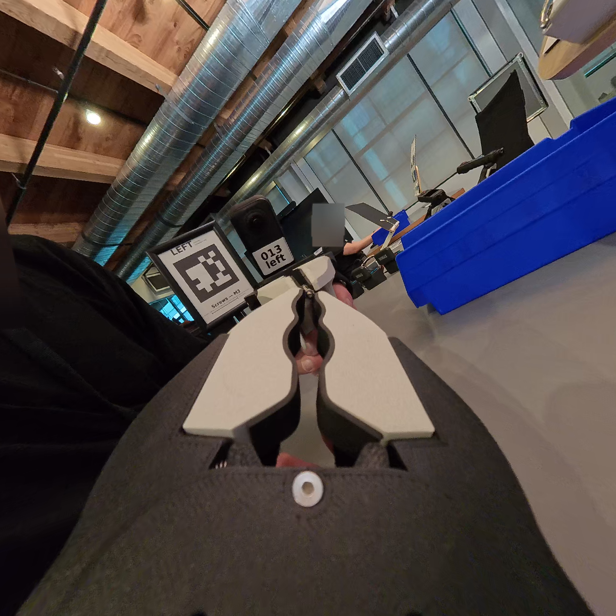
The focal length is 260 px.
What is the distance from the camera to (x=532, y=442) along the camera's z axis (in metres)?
0.141

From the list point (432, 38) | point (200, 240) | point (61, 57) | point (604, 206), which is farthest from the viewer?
point (432, 38)

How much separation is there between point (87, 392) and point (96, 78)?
3504 mm

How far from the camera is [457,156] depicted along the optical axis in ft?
14.474

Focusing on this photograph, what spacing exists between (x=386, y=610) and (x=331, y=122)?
5.666 m

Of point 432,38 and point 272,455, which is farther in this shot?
point 432,38

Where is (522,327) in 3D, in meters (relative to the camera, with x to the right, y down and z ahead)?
(0.187, 0.017, 0.225)

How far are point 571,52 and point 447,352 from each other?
0.733 ft

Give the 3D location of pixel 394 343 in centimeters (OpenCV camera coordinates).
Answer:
(3.1, 1.3, 9.3)

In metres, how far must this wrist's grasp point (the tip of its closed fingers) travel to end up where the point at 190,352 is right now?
0.356

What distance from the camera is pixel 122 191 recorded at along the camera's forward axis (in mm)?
3005

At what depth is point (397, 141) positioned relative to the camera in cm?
459.8

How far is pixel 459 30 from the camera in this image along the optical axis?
3.923m

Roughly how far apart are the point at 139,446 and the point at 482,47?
607.1 cm

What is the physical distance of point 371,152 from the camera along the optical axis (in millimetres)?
4754

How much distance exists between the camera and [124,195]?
3030 millimetres

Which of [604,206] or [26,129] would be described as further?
[26,129]

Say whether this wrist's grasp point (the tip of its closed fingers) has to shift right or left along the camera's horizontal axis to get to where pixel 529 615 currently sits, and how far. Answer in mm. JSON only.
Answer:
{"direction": "right", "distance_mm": 32}

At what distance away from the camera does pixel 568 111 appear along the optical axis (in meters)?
3.618

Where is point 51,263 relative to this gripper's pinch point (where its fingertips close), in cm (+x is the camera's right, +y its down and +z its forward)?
(-31.8, -4.8, 17.5)

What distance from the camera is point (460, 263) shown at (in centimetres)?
30.6

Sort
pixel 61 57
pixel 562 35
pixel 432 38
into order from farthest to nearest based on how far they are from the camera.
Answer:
pixel 432 38, pixel 61 57, pixel 562 35

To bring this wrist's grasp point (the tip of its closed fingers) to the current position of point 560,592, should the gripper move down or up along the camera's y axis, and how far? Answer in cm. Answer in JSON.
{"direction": "down", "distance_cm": 5.4}

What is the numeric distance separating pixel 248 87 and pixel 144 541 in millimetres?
4434

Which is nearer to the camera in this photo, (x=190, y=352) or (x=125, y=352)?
(x=125, y=352)

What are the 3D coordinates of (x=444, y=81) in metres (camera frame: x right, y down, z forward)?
(2.199, -3.647, 4.164)

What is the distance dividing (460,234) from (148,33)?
3558mm
